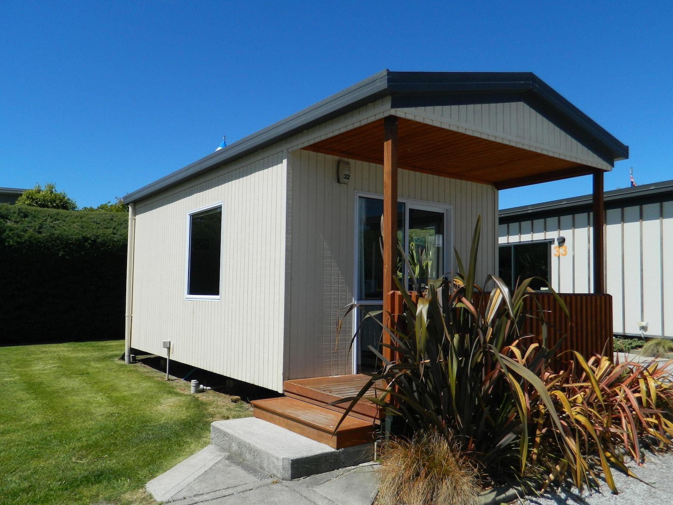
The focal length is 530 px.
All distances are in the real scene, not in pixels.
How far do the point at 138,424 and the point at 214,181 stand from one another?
2.91 m

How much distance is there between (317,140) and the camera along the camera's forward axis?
469cm

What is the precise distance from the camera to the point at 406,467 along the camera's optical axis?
3.04m

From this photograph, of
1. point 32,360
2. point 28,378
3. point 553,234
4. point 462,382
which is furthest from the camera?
point 553,234

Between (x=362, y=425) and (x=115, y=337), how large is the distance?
953 cm

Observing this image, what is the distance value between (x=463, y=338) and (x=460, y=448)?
2.18 ft

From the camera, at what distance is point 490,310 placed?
3.43 meters

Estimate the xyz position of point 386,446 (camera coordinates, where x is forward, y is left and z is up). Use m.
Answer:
(3.47, -0.33, -1.27)

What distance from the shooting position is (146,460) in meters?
3.97

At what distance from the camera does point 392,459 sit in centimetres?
316

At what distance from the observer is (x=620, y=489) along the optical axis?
3229mm

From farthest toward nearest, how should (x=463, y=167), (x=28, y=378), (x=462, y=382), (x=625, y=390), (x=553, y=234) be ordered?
(x=553, y=234) > (x=28, y=378) > (x=463, y=167) > (x=625, y=390) > (x=462, y=382)

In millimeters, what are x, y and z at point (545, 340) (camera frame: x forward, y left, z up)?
(3547, -1398, -590)

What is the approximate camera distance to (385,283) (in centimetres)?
391

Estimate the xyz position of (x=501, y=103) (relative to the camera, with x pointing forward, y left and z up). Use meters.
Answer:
(4.72, -1.46, 1.32)

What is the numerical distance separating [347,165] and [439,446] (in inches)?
125

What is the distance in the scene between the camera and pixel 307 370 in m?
5.12

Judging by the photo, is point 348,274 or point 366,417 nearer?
point 366,417

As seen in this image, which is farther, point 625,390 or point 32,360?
point 32,360

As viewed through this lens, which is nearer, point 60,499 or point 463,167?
point 60,499

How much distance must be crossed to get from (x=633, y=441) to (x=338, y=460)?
2.06 m

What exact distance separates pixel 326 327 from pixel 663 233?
6749 millimetres

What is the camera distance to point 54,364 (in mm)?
8286
